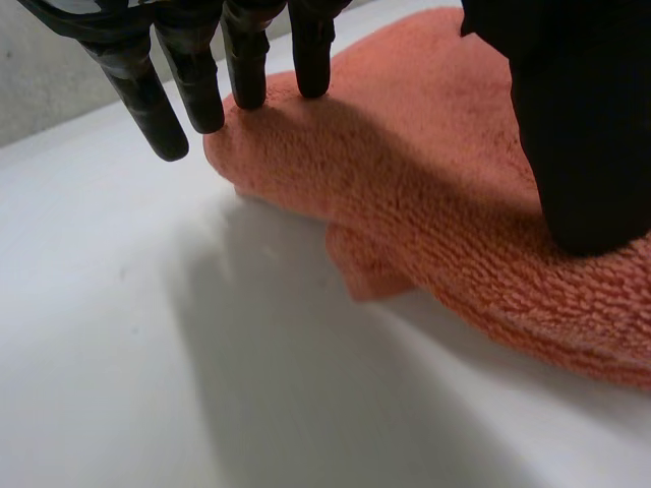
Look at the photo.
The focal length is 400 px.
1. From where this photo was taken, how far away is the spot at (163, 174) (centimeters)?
It's roughly 36.3 centimeters from the lens.
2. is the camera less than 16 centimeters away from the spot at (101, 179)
No
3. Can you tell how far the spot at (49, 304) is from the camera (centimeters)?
Around 25.6 centimeters.
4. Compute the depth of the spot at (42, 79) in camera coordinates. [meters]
The camera is 0.560 meters from the spot at (42, 79).
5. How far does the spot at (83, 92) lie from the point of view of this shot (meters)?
Approximately 0.589 meters.
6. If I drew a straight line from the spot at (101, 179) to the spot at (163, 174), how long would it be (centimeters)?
About 6.7 centimeters apart.
